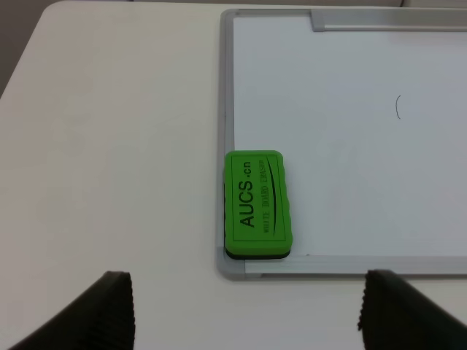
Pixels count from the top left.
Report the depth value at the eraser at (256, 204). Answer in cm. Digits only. 37.7
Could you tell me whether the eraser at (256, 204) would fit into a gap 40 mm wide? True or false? false
